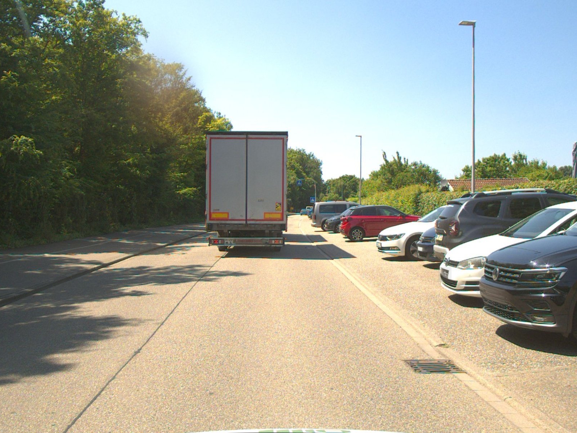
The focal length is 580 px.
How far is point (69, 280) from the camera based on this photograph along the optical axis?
505 inches

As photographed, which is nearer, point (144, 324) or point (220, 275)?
point (144, 324)

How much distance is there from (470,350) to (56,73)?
2216cm

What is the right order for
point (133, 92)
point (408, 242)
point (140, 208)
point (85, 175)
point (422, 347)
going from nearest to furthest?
1. point (422, 347)
2. point (408, 242)
3. point (85, 175)
4. point (133, 92)
5. point (140, 208)

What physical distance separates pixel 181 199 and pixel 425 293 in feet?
157

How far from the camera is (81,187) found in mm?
29312

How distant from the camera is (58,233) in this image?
2522 centimetres

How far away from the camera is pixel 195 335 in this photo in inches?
269

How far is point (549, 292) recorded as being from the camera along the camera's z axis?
605 cm

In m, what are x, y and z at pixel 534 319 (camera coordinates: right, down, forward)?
(2.64, 1.05, 6.31)

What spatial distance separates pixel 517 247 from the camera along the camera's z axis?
687cm

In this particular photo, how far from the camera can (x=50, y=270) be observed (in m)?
13.7

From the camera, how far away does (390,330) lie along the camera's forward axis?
7426 mm

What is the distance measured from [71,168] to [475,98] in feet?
70.2

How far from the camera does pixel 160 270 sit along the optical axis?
46.5 ft

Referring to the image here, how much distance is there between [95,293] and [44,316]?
227 centimetres

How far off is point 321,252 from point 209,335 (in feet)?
41.8

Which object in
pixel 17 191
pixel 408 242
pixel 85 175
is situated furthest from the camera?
pixel 85 175

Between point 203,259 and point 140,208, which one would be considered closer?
point 203,259

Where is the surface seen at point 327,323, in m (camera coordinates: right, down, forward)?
(0.52, 1.34, 7.73)

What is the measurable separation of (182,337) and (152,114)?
3228 centimetres

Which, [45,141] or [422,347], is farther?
[45,141]

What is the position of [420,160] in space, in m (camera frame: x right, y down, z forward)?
(10.30, -4.19, 45.74)
